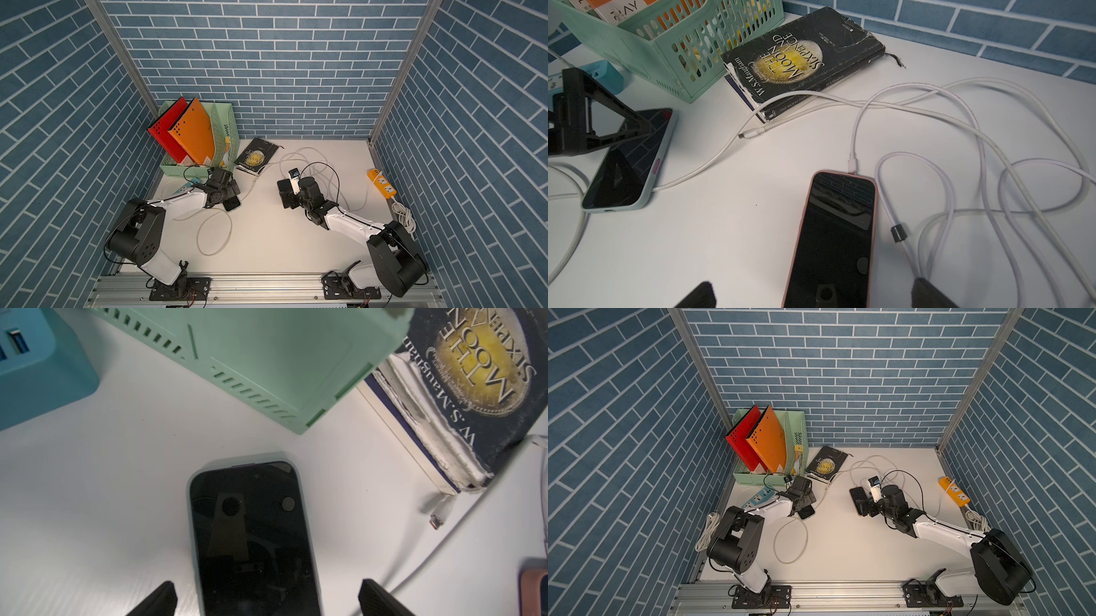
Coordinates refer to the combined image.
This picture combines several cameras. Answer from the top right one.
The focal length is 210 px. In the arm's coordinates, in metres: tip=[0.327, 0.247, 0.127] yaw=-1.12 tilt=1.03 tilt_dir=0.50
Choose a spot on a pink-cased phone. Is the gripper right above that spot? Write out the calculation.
Pink-cased phone: pixel (836, 250)
Where the gripper would land: (816, 299)
Error right in the picture ≈ 0.019 m
Error up in the picture ≈ 0.040 m
Picture right, in the arm's axes = (cos(yaw), sin(yaw)) = (cos(-1.12), sin(-1.12)) = (0.436, -0.900)
Picture up, in the arm's axes = (-sin(yaw), cos(yaw)) = (0.900, 0.436)
Move = error right × picture right + error up × picture up = 0.019 × (0.436, -0.900) + 0.040 × (0.900, 0.436) = (0.044, 0.000) m
Goal = tip + move = (0.327, 0.247) + (0.044, 0.000) = (0.371, 0.247) m
Length of the move = √(0.044² + 0.000²) = 0.044 m
Lined up (within 0.02 m)? 0.044 ≥ 0.02, so no
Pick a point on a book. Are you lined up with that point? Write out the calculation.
Book: pixel (804, 62)
Where the gripper would land: (816, 299)
Error right in the picture ≈ -0.015 m
Error up in the picture ≈ 0.292 m
Picture right, in the arm's axes = (cos(yaw), sin(yaw)) = (cos(-1.12), sin(-1.12)) = (0.436, -0.900)
Picture up, in the arm's axes = (-sin(yaw), cos(yaw)) = (0.900, 0.436)
Move = error right × picture right + error up × picture up = -0.015 × (0.436, -0.900) + 0.292 × (0.900, 0.436) = (0.256, 0.141) m
Goal = tip + move = (0.327, 0.247) + (0.256, 0.141) = (0.583, 0.388) m
Length of the move = √(0.256² + 0.141²) = 0.292 m
Lined up (within 0.02 m)? 0.292 ≥ 0.02, so no
